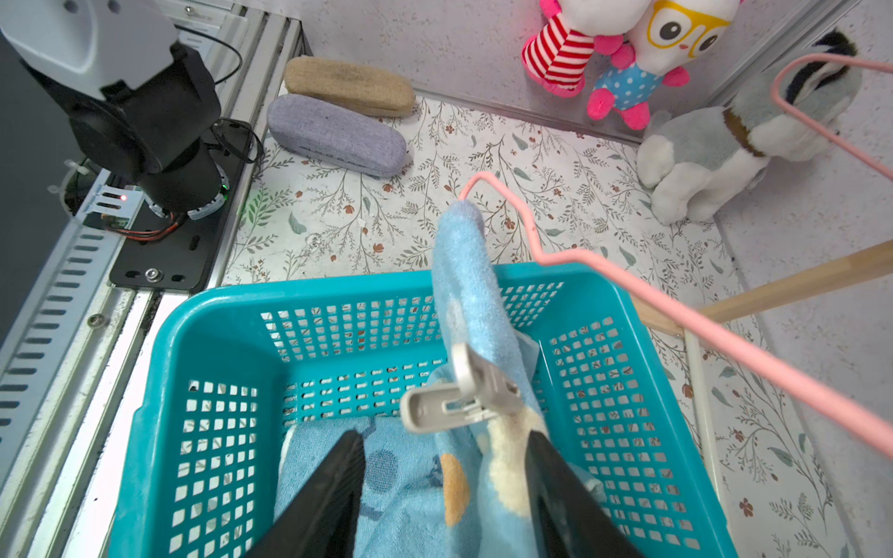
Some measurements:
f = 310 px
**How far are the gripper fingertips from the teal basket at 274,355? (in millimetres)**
Estimated at 218 millimetres.

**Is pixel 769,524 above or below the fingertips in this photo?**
Pixel 769,524 appears below the fingertips in the photo.

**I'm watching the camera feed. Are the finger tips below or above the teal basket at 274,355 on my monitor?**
In the picture, the finger tips are below the teal basket at 274,355.

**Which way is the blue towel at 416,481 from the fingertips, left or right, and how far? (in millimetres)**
Looks like 20 millimetres to the left.

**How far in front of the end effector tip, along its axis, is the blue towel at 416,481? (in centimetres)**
The blue towel at 416,481: 7.9 centimetres.

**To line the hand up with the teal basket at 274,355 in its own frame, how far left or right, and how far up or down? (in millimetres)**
Shift 143 millimetres to the left and 86 millimetres down.

